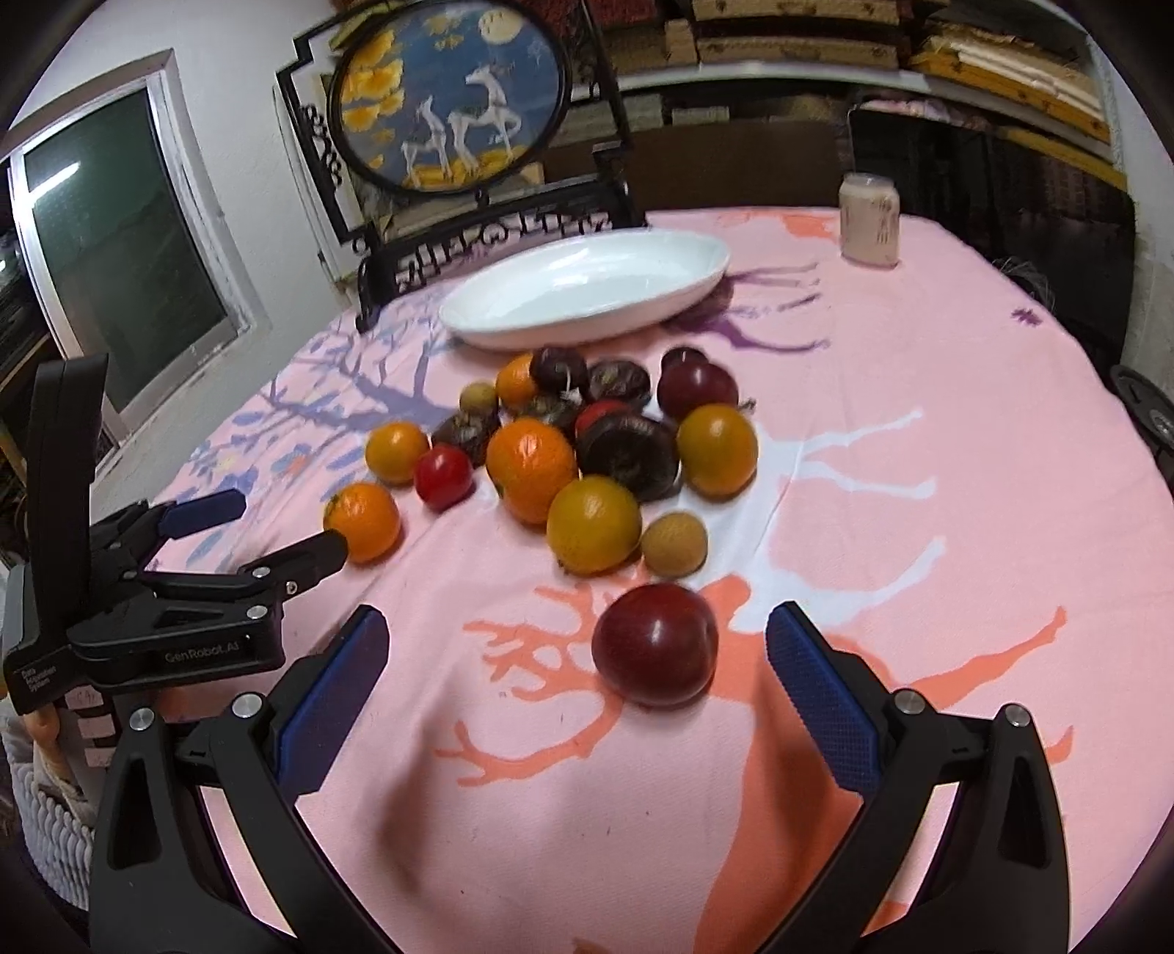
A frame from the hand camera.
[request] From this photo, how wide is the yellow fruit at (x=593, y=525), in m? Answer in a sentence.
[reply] That'd be about 0.037 m.
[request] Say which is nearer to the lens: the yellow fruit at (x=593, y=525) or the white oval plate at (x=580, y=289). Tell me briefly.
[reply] Should be the yellow fruit.
